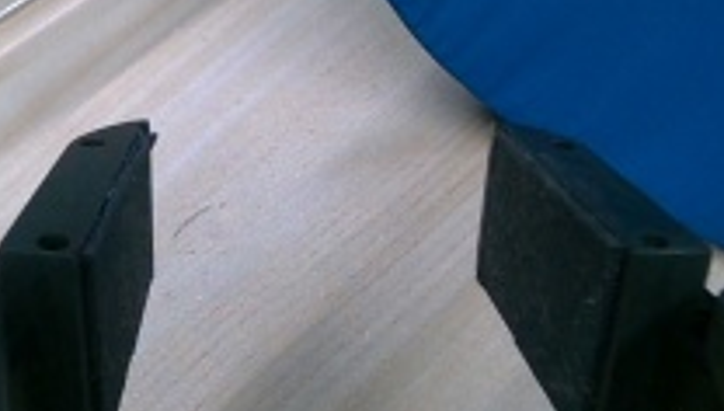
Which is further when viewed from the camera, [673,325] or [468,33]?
[468,33]

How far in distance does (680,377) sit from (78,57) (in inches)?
5.39

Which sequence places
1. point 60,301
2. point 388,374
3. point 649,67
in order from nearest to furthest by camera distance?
point 60,301 < point 388,374 < point 649,67

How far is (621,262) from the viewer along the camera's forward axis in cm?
7.6

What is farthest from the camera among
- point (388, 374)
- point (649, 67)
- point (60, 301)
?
point (649, 67)

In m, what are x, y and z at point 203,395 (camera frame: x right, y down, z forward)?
(-0.028, 0.034, 0.132)

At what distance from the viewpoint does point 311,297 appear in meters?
0.142

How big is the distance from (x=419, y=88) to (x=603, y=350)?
9.6cm

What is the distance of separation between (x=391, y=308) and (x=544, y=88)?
0.054 metres

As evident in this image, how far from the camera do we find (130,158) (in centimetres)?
9.0

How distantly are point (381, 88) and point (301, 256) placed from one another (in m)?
0.043

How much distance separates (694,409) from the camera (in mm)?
79

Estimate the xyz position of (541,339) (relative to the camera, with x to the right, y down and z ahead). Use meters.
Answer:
(0.021, 0.016, 0.092)

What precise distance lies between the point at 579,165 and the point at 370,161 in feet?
0.221

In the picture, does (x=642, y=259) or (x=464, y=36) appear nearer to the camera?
(x=642, y=259)

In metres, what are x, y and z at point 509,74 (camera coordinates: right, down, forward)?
(0.029, -0.026, 0.156)

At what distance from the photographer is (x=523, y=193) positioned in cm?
9.5

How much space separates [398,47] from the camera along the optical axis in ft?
0.559

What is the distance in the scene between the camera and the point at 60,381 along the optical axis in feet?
0.242

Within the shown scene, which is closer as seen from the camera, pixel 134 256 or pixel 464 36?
pixel 134 256

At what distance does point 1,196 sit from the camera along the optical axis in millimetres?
147

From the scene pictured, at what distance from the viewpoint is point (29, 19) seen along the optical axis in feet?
0.549
